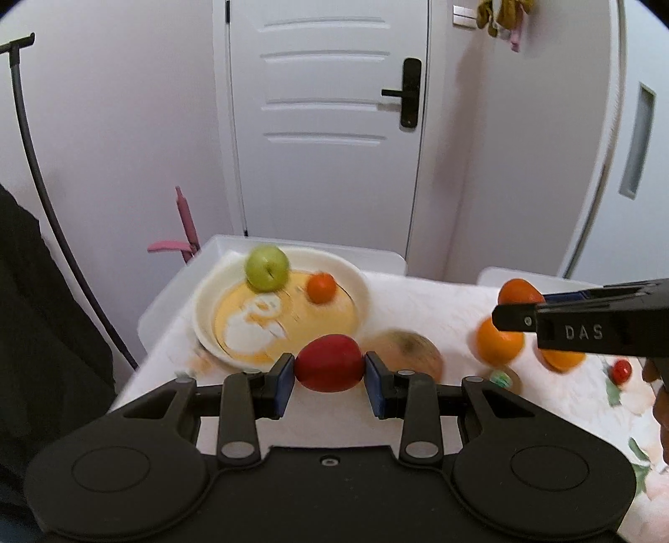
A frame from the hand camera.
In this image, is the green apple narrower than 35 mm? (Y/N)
N
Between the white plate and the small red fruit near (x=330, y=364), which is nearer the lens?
The small red fruit, it seems.
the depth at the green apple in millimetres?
Depth: 352 mm.
